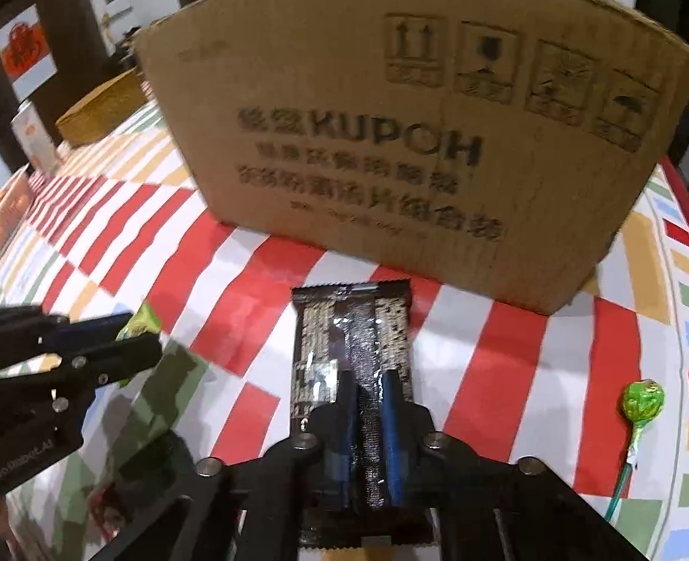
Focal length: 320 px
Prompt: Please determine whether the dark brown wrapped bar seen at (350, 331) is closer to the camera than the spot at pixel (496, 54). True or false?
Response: false

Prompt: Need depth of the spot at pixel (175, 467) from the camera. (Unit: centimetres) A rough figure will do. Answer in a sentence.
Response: The spot at pixel (175, 467) lies at roughly 12 centimetres from the camera.

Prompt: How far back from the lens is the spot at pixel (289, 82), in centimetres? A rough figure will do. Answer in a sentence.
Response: Along the camera's viewing axis, the spot at pixel (289, 82) is 10 centimetres out.

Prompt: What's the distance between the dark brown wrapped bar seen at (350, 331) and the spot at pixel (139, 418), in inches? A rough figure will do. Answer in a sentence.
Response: The direct distance between the dark brown wrapped bar seen at (350, 331) and the spot at pixel (139, 418) works out to 5 inches.

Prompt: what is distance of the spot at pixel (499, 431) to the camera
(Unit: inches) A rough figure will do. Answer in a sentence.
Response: The z-distance from the camera to the spot at pixel (499, 431) is 5 inches.

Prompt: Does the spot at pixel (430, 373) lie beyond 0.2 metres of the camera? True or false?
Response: false

